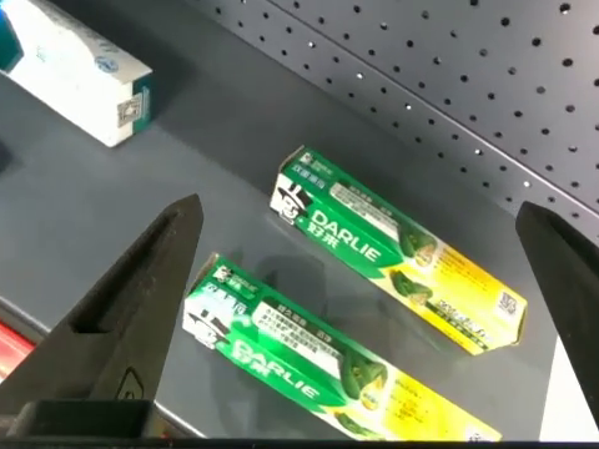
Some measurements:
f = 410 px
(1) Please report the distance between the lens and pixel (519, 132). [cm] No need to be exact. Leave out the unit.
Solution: 31
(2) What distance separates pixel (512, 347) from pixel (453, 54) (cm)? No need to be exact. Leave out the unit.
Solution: 23
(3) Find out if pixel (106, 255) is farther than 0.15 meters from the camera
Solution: Yes.
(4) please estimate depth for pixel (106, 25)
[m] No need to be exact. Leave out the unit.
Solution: 0.37
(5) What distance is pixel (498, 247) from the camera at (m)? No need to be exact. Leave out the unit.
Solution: 0.34
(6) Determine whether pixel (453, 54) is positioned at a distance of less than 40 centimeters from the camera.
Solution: Yes.
